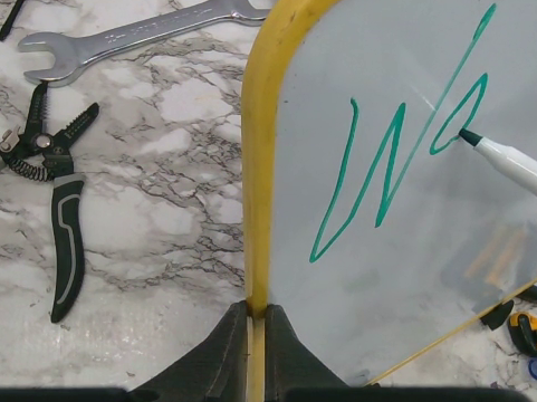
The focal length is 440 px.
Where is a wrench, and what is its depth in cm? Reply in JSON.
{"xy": [75, 53], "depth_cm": 33.6}
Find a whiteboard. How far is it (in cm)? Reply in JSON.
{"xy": [526, 64], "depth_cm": 12.1}
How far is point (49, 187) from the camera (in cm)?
31.1
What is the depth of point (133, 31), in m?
0.36
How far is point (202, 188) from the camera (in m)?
0.34
